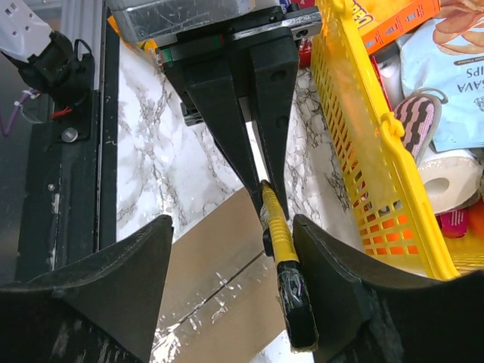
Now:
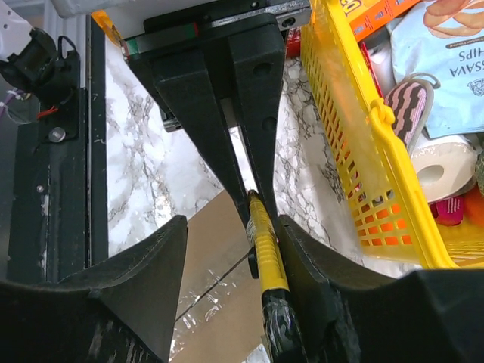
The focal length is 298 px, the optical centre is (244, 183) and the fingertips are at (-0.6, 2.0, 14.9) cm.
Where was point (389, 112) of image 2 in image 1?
[399, 125]
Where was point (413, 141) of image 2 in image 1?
[420, 154]
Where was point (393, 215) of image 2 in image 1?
[399, 225]
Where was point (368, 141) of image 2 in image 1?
[376, 152]
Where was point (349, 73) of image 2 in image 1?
[360, 85]
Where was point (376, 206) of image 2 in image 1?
[382, 215]
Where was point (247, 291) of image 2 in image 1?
[253, 295]
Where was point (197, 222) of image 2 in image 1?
[204, 226]
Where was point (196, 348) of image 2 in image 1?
[202, 348]
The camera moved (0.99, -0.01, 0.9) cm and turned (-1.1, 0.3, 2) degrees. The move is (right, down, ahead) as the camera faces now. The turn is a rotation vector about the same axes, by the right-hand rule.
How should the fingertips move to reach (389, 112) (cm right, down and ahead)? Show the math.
Same point in image 1: (399, 125)
Lens distortion: small
Without the rotation = (399, 125) rotated by (1.1, -0.3, -2) degrees = (395, 114)
Parallax in x = 395 − 389 = 6 px, too small to triangulate
Depth by eye ≈ 24.9 cm
Right of the camera ≈ 12.3 cm
Down from the camera ≈ -6.0 cm
From the fingertips = (right, down, depth) − fingertips = (12.3, -6.0, 24.9) − (-0.6, 2.0, 14.9) = (12.9, -8.0, 10.0) cm
If I closed now, would that point be between the fingertips? no
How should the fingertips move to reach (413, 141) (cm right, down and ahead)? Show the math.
Same point in image 1: (420, 154)
Lens distortion: small
Without the rotation = (420, 154) rotated by (1.1, -0.3, -2) degrees = (417, 142)
Parallax in x = 417 − 413 = 4 px, too small to triangulate
Depth by eye ≈ 32.0 cm
Right of the camera ≈ 18.4 cm
Down from the camera ≈ -4.5 cm
From the fingertips = (right, down, depth) − fingertips = (18.4, -4.5, 32.0) − (-0.6, 2.0, 14.9) = (19.0, -6.5, 17.1) cm
If I closed now, would that point be between the fingertips? no
